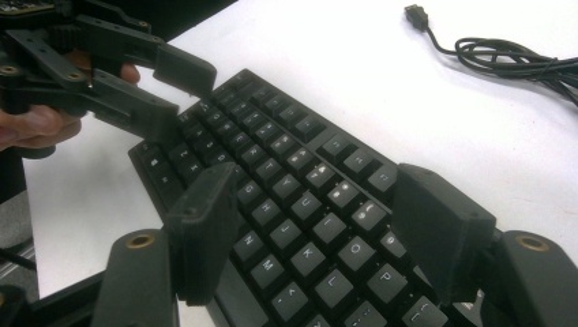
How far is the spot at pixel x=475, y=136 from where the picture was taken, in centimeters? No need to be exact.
Approximately 19 centimeters
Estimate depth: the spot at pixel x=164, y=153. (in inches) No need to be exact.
Approximately 9 inches
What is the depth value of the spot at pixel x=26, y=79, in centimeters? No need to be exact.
Approximately 13 centimeters
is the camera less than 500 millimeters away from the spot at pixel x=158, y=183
Yes
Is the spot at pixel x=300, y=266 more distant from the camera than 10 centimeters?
Yes
